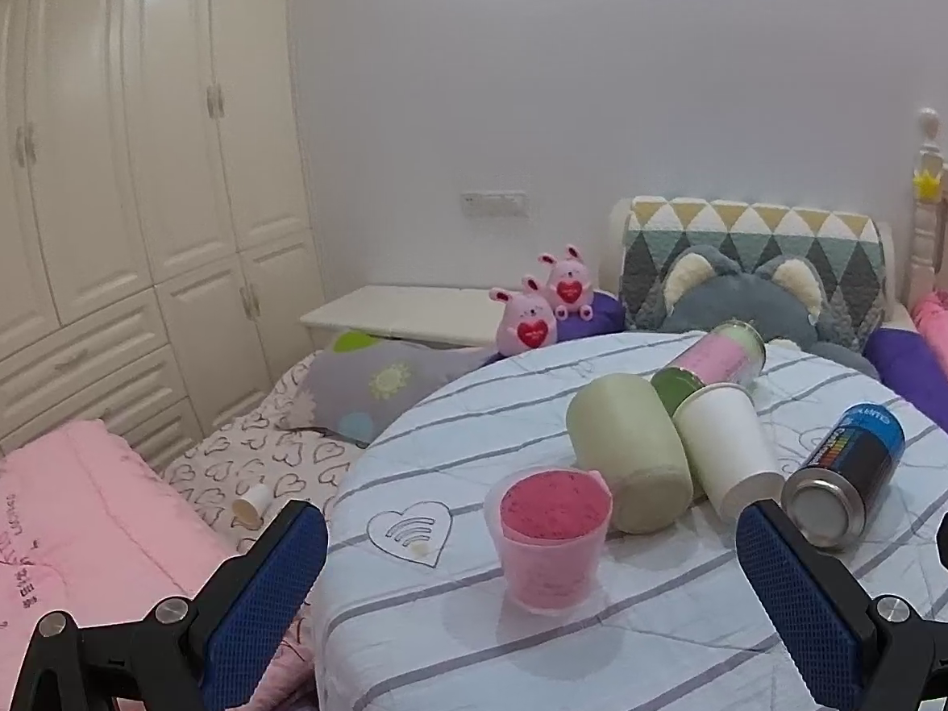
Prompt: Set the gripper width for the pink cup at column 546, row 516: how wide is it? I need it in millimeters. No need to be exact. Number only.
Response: 63

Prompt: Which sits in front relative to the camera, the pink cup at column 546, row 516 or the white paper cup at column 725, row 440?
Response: pink cup

